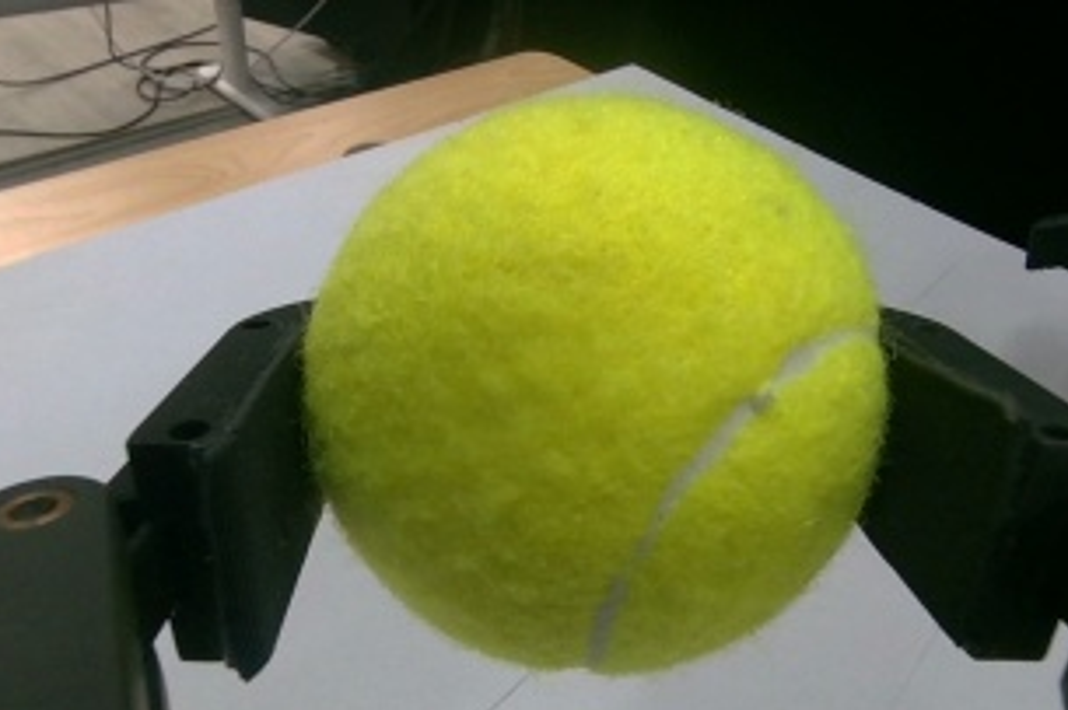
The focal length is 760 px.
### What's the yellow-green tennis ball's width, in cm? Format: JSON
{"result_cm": 5.4}

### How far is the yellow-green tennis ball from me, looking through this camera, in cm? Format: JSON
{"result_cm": 5.8}

